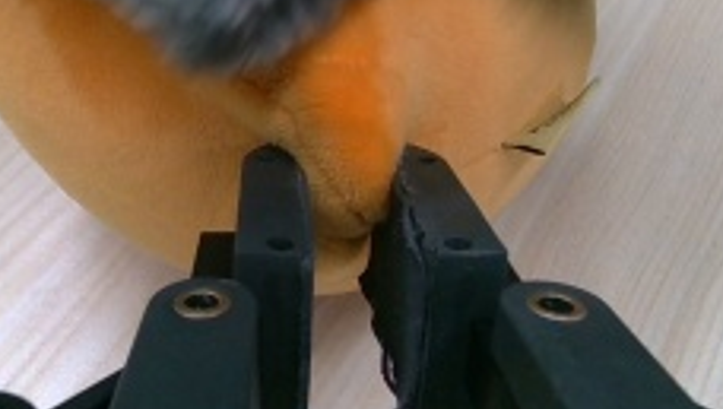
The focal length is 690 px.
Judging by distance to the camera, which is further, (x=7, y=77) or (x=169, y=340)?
(x=7, y=77)

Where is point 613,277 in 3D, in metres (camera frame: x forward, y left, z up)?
(0.184, -0.063, -0.018)

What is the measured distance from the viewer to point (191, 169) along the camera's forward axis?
0.108 m

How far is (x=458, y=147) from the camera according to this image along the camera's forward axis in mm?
113

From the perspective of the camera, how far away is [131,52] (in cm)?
9.6

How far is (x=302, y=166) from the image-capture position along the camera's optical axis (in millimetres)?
94

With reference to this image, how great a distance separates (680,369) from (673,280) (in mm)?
24

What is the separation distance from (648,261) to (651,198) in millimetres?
21

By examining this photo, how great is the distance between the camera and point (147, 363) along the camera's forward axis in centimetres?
6.1

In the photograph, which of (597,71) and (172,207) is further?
(597,71)

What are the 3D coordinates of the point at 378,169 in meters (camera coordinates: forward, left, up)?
(0.094, -0.002, 0.005)

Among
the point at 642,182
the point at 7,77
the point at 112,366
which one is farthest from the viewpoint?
the point at 642,182

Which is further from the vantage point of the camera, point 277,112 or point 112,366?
point 112,366

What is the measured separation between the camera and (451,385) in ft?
0.271

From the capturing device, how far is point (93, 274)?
0.175 metres

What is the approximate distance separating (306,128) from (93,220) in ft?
0.382

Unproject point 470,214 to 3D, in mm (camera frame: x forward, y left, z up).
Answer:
(86, -13, -1)

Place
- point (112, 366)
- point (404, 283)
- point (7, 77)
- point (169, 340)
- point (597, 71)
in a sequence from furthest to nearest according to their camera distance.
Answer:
1. point (597, 71)
2. point (112, 366)
3. point (7, 77)
4. point (404, 283)
5. point (169, 340)

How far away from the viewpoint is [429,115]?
0.101 meters

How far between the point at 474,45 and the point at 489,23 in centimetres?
1.2

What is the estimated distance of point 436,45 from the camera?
0.100m

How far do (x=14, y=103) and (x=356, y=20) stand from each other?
71mm

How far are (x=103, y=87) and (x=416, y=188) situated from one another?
0.172 ft
